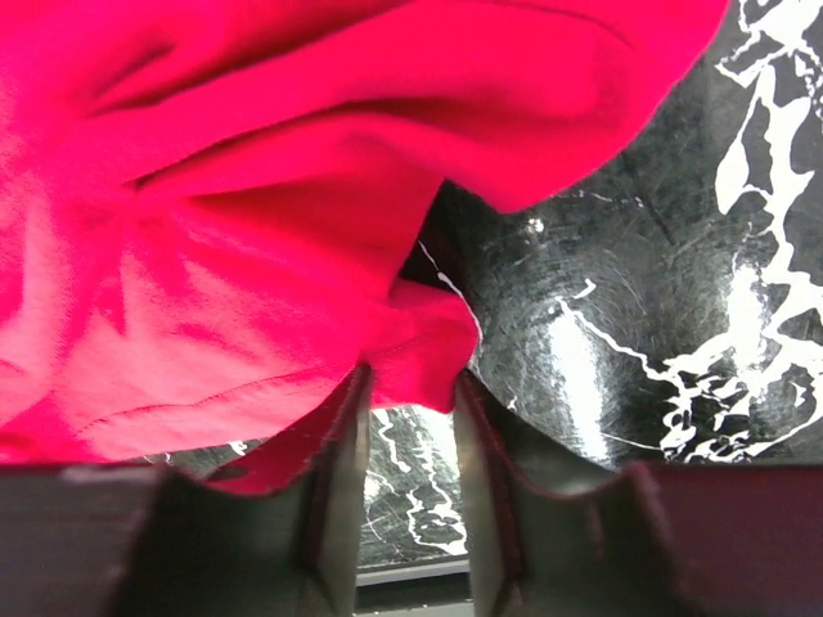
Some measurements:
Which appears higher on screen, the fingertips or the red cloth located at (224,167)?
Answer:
the red cloth located at (224,167)
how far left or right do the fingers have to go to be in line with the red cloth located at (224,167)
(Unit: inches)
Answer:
left 1.5 in
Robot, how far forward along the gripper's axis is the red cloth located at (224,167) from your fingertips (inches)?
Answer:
around 0.3 in
